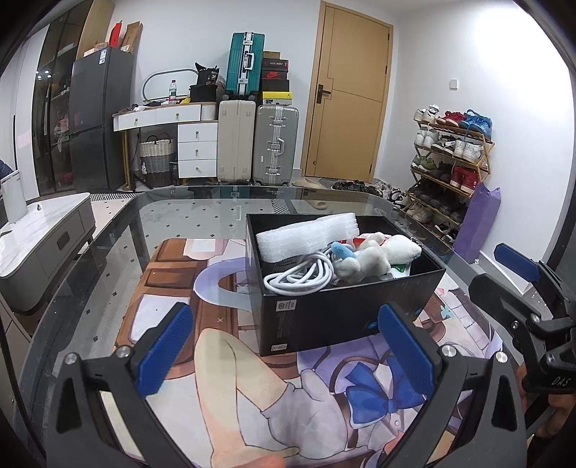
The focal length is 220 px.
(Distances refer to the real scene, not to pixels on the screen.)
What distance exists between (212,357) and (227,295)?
0.076m

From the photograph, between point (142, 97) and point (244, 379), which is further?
point (142, 97)

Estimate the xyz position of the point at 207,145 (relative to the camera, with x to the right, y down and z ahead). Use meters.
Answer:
(-0.658, -0.779, 1.637)

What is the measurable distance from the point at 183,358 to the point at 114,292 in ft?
0.472

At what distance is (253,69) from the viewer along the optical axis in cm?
139.6

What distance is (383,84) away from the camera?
1.929 meters

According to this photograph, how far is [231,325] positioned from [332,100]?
2458 millimetres

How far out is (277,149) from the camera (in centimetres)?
172.7

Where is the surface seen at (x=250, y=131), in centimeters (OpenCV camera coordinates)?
(-29.7, -87.8, 163.4)

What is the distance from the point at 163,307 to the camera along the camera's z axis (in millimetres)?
191

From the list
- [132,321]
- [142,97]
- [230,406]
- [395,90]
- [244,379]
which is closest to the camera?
[230,406]

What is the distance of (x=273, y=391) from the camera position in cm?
13.9

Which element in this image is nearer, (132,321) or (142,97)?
(132,321)

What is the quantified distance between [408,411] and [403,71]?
9.332 feet

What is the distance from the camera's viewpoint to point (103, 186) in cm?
151.2

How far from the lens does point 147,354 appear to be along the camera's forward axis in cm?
6.0

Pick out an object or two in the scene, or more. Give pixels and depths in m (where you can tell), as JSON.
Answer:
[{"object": "glass table", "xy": [119, 230]}, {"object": "open black cardboard box", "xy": [346, 306], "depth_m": 0.153}, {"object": "printed anime desk mat", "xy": [202, 288], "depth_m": 0.225}, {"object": "white foam sheet", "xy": [306, 238], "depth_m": 0.171}, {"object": "coiled white cable", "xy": [302, 277]}, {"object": "blue ear", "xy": [343, 251], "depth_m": 0.174}]

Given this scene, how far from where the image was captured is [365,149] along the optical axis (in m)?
2.377
